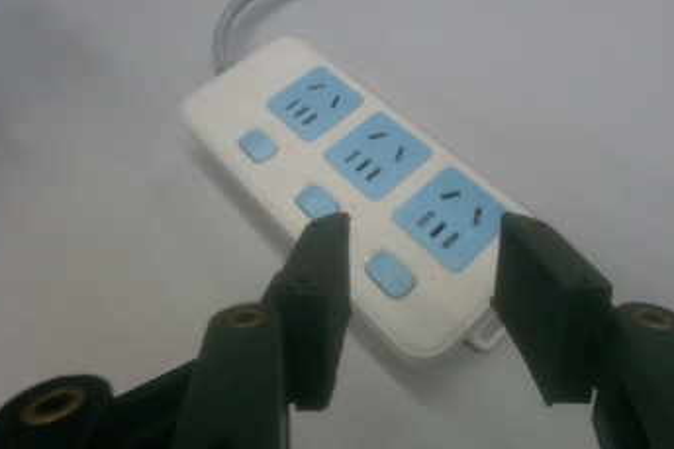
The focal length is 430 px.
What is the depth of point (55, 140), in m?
0.231
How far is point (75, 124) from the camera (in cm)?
23.5
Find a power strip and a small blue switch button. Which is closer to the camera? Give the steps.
Power strip: pixel (326, 153), depth ≈ 17.9 cm
Small blue switch button: pixel (386, 271), depth ≈ 15.4 cm
Depths: 15.4 < 17.9
Closer to the camera: small blue switch button
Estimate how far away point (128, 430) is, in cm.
6.0
